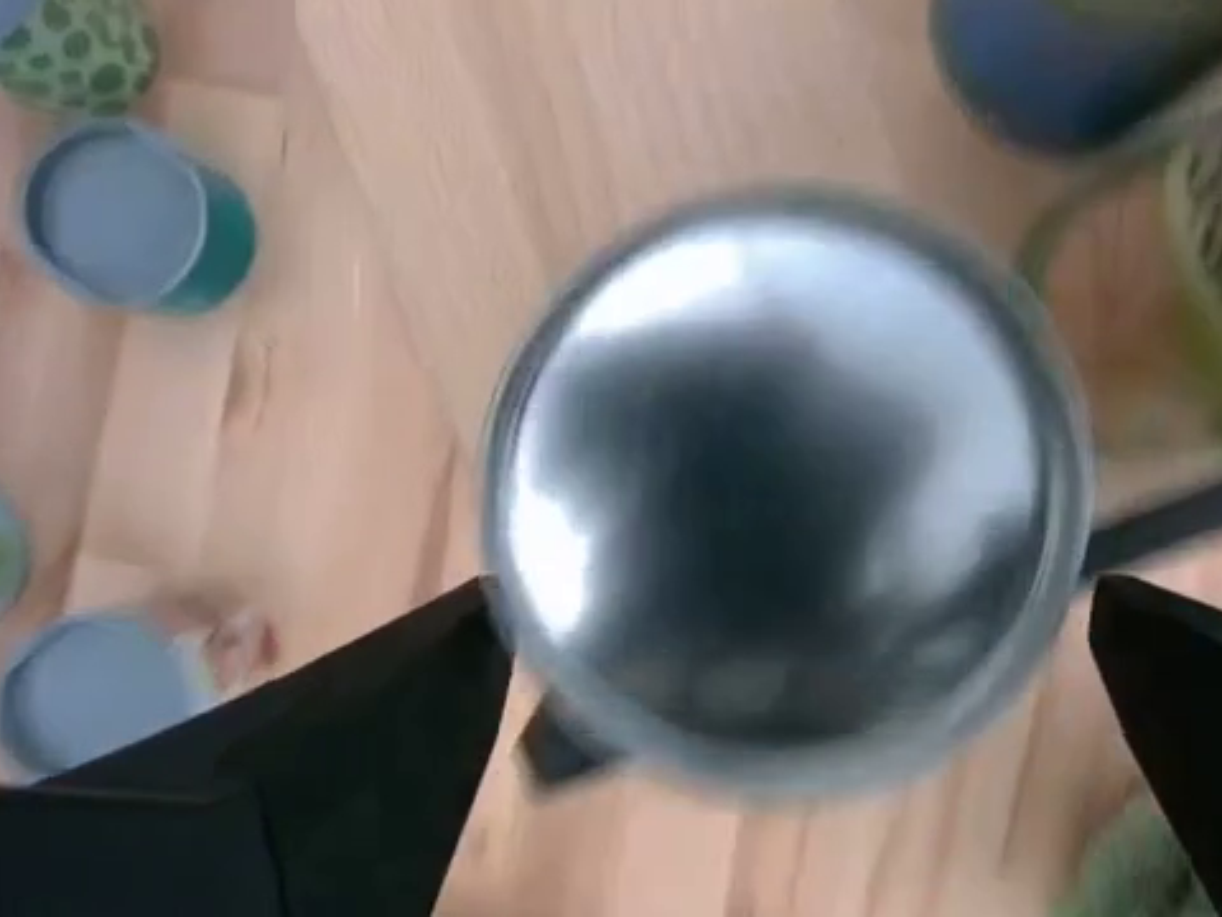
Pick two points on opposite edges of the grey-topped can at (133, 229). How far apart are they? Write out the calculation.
True span: about 6.3 cm
Edge pixels: (87, 300), (185, 151)
Span in the image = sqrt((185 - 87)^2 + (300 - 151)^2) = 178 px
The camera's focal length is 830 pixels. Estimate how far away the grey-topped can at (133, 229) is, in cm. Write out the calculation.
Distance from the camera = focal length * true span / span in the image = 830 * 6.3 / 178 = 29.4 cm
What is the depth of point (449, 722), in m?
0.086
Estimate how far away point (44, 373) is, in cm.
31.9
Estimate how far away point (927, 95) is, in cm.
19.0
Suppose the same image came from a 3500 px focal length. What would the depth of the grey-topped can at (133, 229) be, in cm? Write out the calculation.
Distance from the camera = focal length * true span / span in the image = 3500 * 6.3 / 178 = 123.9 cm
